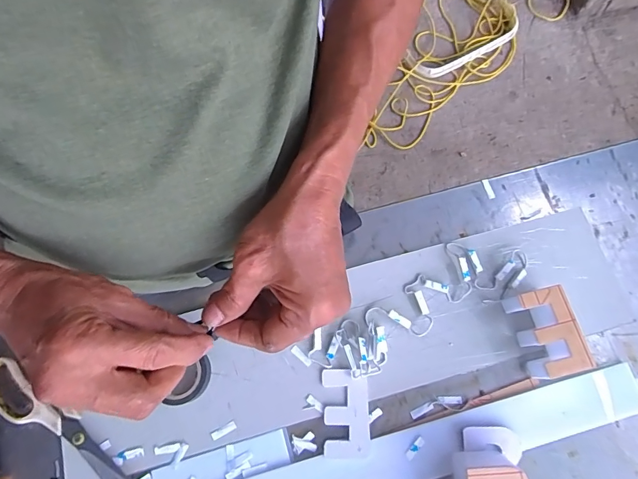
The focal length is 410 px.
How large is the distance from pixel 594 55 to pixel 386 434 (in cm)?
162.0

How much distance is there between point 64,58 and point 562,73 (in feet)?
5.378

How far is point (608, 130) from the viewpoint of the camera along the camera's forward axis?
132.7 centimetres

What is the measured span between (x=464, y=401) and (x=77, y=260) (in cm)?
38.1

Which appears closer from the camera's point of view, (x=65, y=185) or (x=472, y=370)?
(x=65, y=185)

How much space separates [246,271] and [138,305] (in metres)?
0.080

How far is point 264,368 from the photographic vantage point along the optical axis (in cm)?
42.4

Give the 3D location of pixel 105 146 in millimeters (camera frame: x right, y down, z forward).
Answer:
(-121, -53, 232)

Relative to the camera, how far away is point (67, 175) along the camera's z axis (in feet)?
0.766

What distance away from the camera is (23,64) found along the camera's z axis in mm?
205

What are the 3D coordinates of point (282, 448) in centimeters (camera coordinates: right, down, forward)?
(-3.6, 20.8, 40.7)

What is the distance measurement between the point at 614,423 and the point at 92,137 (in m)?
0.534

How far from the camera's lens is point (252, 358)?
16.79 inches

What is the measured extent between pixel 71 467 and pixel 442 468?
363 mm

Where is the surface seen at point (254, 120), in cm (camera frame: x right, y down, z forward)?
(-4.2, -7.7, 26.2)

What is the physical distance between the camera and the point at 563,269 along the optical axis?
45.6 cm

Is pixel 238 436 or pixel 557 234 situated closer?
pixel 238 436

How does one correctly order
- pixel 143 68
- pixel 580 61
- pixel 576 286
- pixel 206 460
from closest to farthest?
1. pixel 143 68
2. pixel 206 460
3. pixel 576 286
4. pixel 580 61

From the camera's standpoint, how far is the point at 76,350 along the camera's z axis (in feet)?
0.728

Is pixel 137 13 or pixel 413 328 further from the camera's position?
pixel 413 328

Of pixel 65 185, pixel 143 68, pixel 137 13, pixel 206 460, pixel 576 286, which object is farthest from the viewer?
pixel 576 286

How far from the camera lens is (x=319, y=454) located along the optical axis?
0.403 m

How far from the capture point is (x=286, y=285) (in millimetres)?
255
